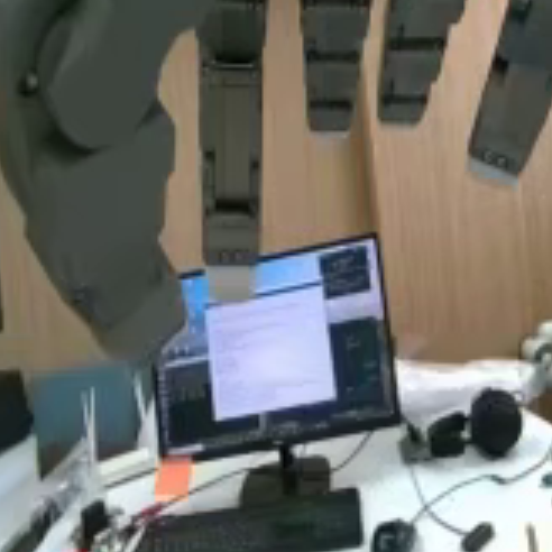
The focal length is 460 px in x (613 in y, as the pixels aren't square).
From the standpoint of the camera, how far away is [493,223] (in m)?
2.612

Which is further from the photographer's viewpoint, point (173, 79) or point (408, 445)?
point (173, 79)

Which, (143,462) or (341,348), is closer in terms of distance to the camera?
(341,348)

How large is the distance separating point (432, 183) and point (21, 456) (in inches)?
87.11

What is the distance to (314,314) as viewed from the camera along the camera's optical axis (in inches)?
40.64

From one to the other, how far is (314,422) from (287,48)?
2.212 meters

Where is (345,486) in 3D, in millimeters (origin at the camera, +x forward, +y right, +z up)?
(992, 150, -345)

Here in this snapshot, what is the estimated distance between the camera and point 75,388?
8.014 ft

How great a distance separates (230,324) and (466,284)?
1969mm

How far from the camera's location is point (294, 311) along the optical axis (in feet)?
3.409

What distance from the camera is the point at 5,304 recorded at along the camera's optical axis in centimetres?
274.7

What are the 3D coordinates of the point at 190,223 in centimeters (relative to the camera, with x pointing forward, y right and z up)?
(280.2, -50.9, 23.5)

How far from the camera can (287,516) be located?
89.7cm

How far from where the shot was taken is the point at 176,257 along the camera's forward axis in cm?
279.4

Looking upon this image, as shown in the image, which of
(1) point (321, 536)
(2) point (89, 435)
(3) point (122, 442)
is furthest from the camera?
(3) point (122, 442)

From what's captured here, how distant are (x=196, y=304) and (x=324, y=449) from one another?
431 millimetres

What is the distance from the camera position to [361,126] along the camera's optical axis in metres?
2.797

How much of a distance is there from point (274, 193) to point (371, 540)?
2.194 meters

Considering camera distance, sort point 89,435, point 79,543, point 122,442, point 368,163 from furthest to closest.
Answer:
point 368,163
point 122,442
point 89,435
point 79,543

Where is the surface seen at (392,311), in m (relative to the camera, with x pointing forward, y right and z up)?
(2.603, 0.665, -0.152)

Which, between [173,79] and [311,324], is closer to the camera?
[311,324]

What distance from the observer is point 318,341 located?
1.026m

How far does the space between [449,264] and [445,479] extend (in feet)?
6.057
